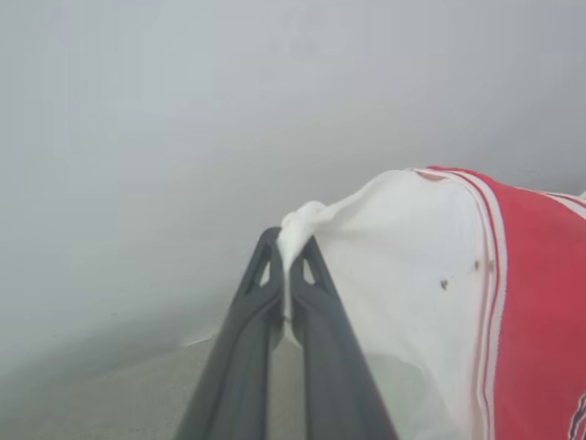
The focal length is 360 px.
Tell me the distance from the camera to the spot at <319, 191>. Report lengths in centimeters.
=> 45.3
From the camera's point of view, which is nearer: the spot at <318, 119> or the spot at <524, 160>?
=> spot at <318, 119>
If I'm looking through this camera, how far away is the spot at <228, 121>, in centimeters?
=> 37.3
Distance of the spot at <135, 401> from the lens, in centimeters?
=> 37.1
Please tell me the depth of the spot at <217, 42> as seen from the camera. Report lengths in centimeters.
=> 32.5
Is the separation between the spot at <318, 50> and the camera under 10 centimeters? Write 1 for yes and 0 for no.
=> 0
